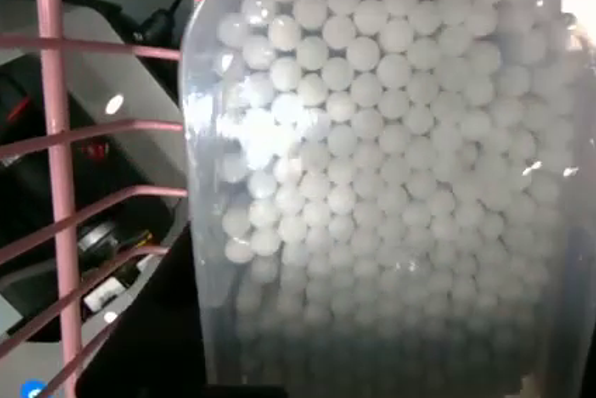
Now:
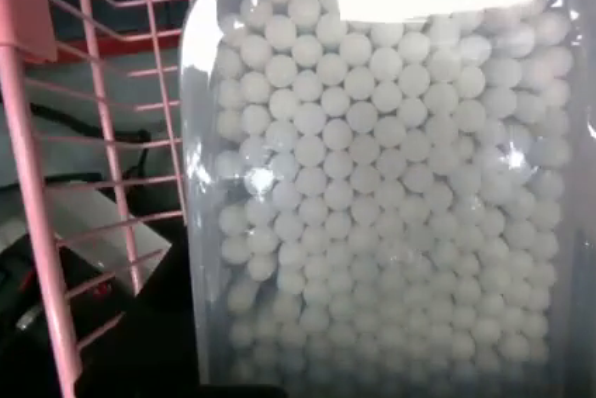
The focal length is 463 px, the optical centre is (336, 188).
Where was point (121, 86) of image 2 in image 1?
out of view
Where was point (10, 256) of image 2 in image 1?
out of view
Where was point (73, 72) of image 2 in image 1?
out of view
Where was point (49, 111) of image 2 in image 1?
out of view
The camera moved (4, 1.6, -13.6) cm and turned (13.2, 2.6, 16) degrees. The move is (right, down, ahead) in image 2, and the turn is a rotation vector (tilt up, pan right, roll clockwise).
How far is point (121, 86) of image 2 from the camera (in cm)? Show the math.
Same point in image 1: out of view, so can't triangulate
Estimated depth ≈ 87.0 cm
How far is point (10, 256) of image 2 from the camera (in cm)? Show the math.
Same point in image 1: out of view, so can't triangulate
Estimated depth ≈ 71.0 cm
